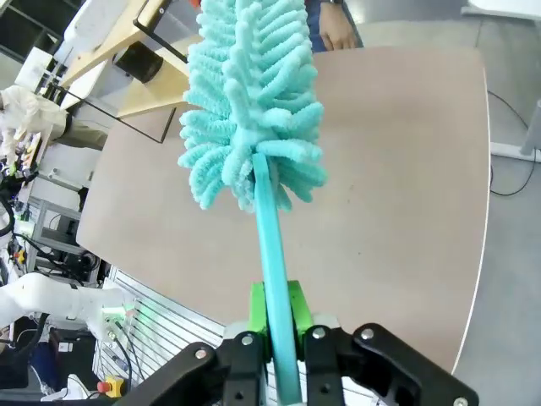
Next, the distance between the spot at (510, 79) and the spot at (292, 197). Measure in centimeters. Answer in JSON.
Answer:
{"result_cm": 141.0}
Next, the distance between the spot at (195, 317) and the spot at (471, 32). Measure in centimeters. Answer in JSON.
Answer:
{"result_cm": 192.0}
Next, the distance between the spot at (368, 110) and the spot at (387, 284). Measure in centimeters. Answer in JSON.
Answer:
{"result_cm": 30.3}
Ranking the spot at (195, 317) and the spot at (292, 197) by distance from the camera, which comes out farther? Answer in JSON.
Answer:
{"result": "spot at (195, 317)"}
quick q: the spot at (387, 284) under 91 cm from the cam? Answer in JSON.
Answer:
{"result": true}
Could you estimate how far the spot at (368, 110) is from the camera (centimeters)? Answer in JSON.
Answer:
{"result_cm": 50.7}
